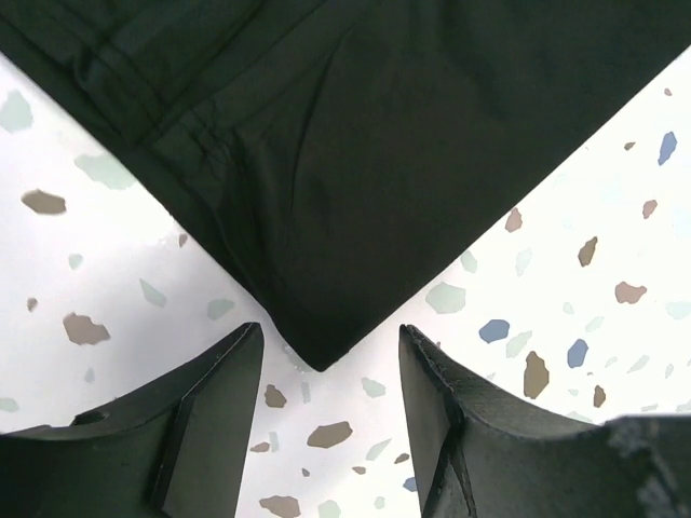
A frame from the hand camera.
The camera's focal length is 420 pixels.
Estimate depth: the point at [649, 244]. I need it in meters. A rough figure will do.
In this image, the depth of the point at [649, 244] is roughly 0.21 m.

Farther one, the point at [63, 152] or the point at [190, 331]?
As for the point at [63, 152] and the point at [190, 331], the farther away is the point at [190, 331].

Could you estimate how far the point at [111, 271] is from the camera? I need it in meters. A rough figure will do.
The point at [111, 271] sits 0.16 m from the camera.

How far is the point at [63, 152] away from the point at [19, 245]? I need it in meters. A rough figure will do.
The distance of the point at [63, 152] from the point at [19, 245] is about 0.04 m.

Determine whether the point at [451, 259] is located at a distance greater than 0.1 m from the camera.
Yes.

